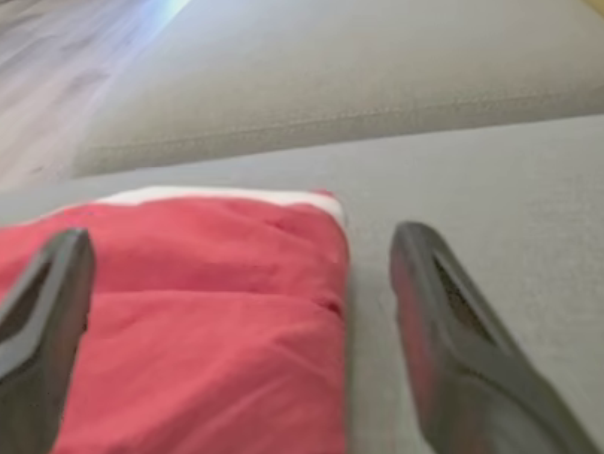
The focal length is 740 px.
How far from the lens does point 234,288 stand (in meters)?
0.259

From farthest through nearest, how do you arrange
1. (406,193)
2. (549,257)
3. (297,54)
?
(297,54), (406,193), (549,257)

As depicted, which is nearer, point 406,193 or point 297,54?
point 406,193

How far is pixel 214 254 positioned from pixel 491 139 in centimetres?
25.9

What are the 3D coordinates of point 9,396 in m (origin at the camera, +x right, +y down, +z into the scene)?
(-0.031, 0.018, 0.077)

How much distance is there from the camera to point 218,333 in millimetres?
238

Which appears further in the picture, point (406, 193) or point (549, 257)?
point (406, 193)

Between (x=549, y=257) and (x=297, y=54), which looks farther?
(x=297, y=54)

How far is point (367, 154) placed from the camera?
1.548 ft

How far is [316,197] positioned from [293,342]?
0.298 feet

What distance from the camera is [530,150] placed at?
1.441ft

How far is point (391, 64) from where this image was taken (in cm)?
68.7

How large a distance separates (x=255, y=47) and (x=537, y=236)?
0.493m

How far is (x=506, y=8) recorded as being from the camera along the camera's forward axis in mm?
796

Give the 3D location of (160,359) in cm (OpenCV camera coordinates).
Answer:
(-4.6, 4.2, 23.4)

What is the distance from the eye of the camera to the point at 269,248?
270 mm

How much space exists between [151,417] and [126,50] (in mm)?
2327

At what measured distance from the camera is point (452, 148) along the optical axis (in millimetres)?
460

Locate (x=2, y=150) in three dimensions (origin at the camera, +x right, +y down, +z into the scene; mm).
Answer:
(-730, -187, 1720)

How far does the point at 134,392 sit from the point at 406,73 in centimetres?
50.6

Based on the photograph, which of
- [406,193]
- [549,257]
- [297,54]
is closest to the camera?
[549,257]

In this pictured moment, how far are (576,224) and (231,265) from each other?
6.98 inches

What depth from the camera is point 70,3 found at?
334.8 cm
